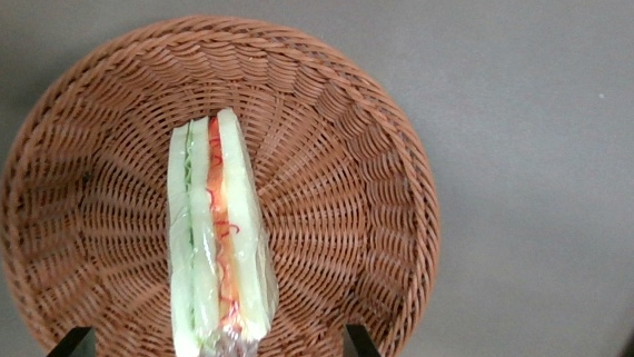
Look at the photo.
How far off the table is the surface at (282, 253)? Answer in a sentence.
The surface at (282, 253) is 17 mm above the table.

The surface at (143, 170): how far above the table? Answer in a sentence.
The surface at (143, 170) is 16 mm above the table.

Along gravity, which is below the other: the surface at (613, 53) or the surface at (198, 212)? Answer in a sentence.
The one that's lower is the surface at (613, 53).

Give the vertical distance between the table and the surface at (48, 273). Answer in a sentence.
The surface at (48, 273) is 37 mm above the table.

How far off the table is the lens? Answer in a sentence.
The camera is 325 mm above the table.

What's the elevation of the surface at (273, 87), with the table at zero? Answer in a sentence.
Measured up from the table, the surface at (273, 87) is at 16 mm.

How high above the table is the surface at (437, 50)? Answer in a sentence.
Measured up from the table, the surface at (437, 50) is at 0 mm.

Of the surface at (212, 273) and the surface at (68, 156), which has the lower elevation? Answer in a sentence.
The one that's lower is the surface at (68, 156).

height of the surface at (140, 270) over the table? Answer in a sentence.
Relative to the table, the height of the surface at (140, 270) is 15 mm.

